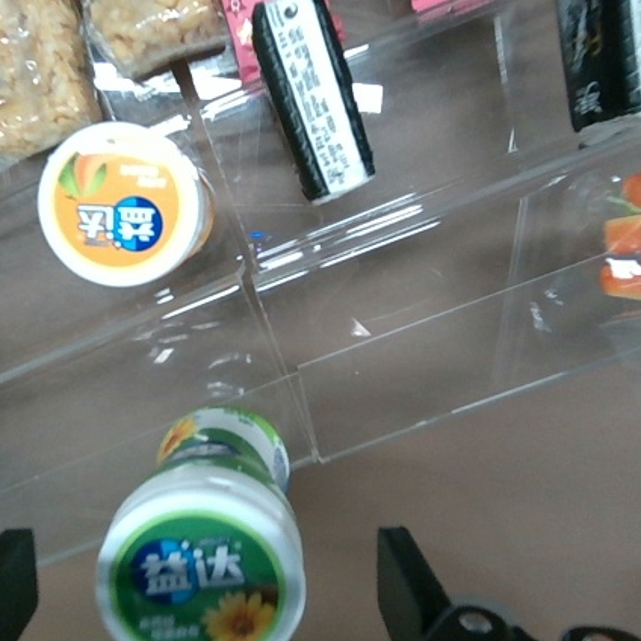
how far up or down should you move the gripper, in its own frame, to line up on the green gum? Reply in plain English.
In the wrist camera image, the vertical offset of the green gum from the gripper's pointing line is 0.4cm down.
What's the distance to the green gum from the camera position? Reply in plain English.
The photo places the green gum at a depth of 14.8cm.
